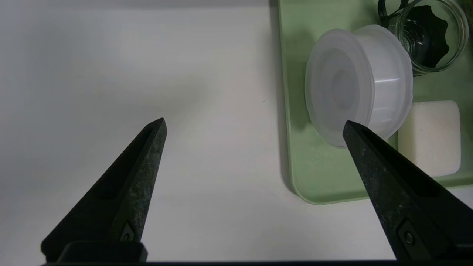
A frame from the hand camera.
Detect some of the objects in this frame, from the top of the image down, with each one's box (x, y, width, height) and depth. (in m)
- green tray: [279, 0, 194, 204], 0.274 m
- clear glass jar: [388, 0, 81, 76], 0.260 m
- black plastic part: [404, 5, 46, 63], 0.262 m
- clear plastic container: [305, 25, 108, 123], 0.172 m
- white sponge: [398, 101, 63, 76], 0.259 m
- black plastic part: [41, 118, 126, 144], 0.070 m
- black plastic part: [343, 121, 130, 140], 0.072 m
- black plastic part: [58, 241, 89, 22], 0.056 m

